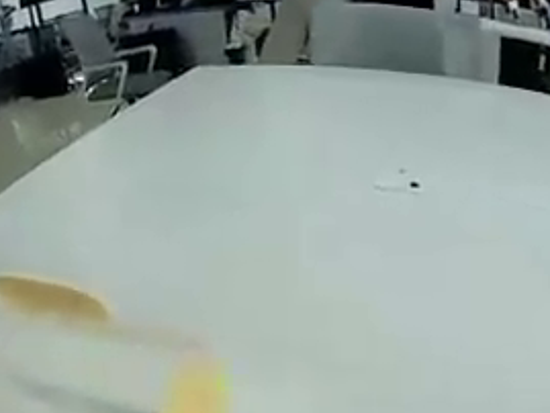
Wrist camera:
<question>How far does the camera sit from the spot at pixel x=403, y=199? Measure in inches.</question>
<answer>17.5 inches</answer>
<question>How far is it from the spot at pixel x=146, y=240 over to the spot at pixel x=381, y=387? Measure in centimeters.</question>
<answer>24.6 centimeters</answer>
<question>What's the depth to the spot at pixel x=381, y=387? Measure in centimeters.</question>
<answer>24.4 centimeters</answer>
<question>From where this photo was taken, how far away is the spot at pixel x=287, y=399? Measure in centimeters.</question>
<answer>23.7 centimeters</answer>
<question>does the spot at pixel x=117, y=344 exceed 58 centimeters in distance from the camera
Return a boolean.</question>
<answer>false</answer>
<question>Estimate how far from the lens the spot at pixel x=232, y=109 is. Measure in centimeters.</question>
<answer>73.3 centimeters</answer>
